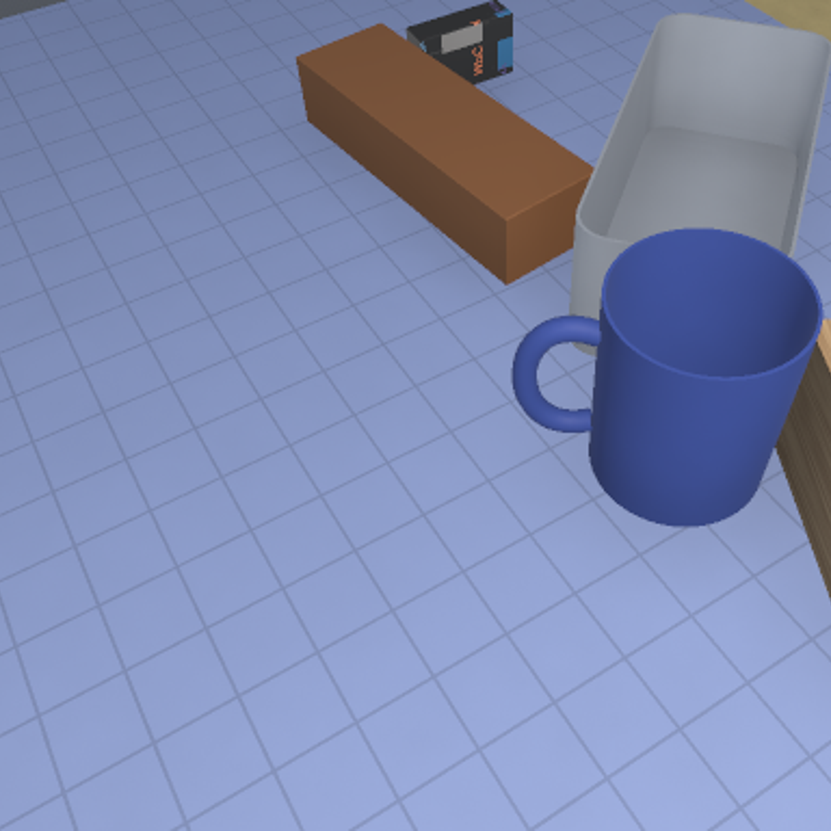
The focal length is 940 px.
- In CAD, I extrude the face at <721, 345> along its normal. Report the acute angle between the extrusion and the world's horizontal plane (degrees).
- 1°
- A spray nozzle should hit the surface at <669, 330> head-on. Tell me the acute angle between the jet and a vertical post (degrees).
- 89°
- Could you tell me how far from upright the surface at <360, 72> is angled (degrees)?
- 90°
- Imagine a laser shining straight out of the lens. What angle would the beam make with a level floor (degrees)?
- 50°
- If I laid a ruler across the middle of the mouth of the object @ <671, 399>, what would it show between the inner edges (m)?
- 0.075 meters
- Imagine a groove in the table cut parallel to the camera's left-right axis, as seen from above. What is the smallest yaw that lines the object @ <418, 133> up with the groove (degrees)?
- 54°
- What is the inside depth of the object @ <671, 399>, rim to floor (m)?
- 0.087 meters
